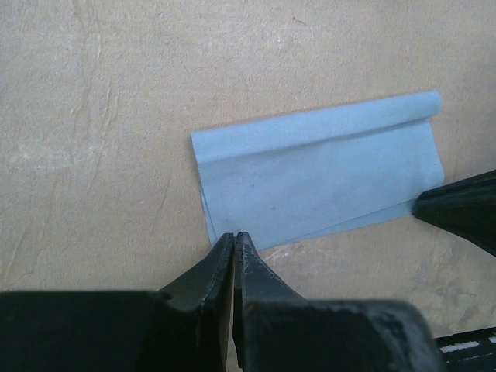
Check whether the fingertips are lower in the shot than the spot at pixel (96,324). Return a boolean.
False.
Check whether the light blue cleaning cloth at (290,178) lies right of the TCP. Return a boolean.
True
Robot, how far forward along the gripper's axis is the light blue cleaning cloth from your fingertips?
1.1 inches.
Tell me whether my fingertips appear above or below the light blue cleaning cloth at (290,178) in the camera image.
Below.
